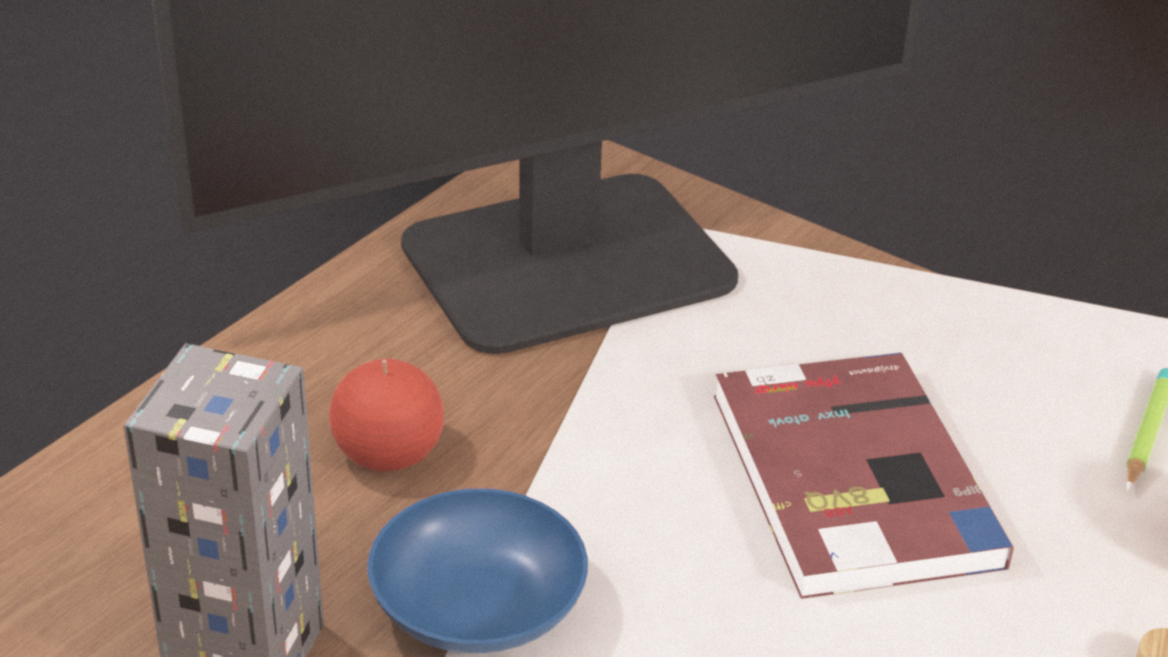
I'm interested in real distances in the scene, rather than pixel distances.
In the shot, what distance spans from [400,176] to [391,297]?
115 millimetres

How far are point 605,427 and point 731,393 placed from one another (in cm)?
8.8

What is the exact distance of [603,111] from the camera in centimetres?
132.8

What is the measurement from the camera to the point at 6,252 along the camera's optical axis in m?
2.713

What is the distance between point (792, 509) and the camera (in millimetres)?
1160

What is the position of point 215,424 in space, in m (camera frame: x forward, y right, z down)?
(0.943, -0.187, 0.049)

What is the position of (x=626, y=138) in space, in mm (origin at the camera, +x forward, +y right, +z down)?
(3015, 69, -309)

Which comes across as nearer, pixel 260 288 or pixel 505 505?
pixel 505 505

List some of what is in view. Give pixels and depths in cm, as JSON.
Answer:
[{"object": "marker", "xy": [1148, 428], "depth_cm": 124.5}, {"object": "book", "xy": [859, 475], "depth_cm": 118.8}]

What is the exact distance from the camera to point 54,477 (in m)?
1.197

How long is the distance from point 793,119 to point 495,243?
5.739ft

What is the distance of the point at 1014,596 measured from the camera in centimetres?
113.3

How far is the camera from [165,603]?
101.5cm

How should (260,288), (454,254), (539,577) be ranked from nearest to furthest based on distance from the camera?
1. (539,577)
2. (454,254)
3. (260,288)

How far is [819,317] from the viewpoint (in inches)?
53.40

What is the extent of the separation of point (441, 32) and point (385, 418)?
263mm

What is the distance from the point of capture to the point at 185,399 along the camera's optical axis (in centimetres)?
95.9

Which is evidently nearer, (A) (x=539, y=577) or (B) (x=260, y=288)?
(A) (x=539, y=577)
